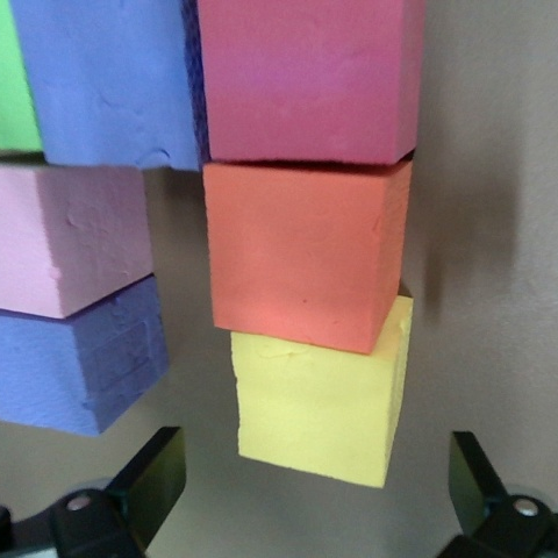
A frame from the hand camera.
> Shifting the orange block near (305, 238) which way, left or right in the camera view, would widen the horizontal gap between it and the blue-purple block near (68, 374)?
right
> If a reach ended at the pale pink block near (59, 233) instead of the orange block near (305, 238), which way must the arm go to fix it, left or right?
right
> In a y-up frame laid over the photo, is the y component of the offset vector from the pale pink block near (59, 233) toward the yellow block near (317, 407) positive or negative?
negative
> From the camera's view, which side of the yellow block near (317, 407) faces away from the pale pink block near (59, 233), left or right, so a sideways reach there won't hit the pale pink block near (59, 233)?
right
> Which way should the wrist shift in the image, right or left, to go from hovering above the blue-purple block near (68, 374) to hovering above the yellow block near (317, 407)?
right
